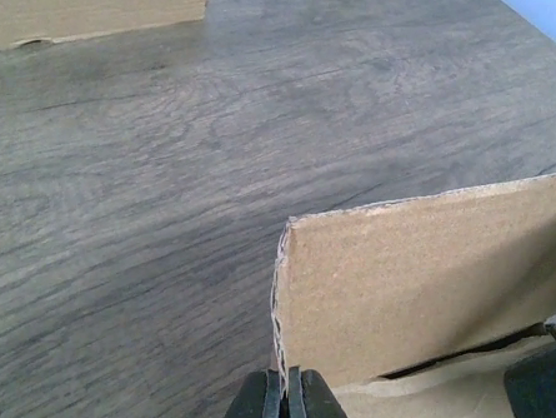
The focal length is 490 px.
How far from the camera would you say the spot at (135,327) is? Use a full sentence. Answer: By my estimate, the spot at (135,327) is 233 mm from the camera.
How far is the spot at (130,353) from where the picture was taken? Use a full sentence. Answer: The spot at (130,353) has a depth from the camera of 225 mm.
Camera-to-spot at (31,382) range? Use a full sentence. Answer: The camera sees the spot at (31,382) at a depth of 207 mm.
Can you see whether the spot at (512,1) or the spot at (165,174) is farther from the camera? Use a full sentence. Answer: Between the spot at (512,1) and the spot at (165,174), the more distant from the lens is the spot at (512,1).
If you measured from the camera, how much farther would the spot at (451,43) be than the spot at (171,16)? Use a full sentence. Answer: The camera's distance to the spot at (451,43) is greater than its distance to the spot at (171,16) by 98 mm.
